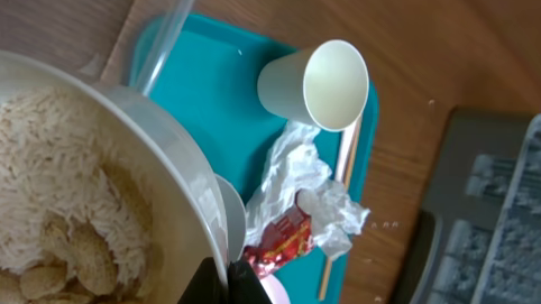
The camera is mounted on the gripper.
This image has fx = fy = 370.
**Question:** Hey, the place where the cup at [300, 100] is: how would the teal tray at [205, 88] have to move to get there, in the camera's left/right, up/down and forward/back? Roughly is fine.
**Answer:** right 0.08 m / down 0.02 m / back 0.04 m

**Question:** Is the cup narrow enough to fit between fingers that open to 0.2 m?
**Answer:** yes

**Question:** In this photo, would you say the red wrapper is down or up from the cup?
**Answer:** down

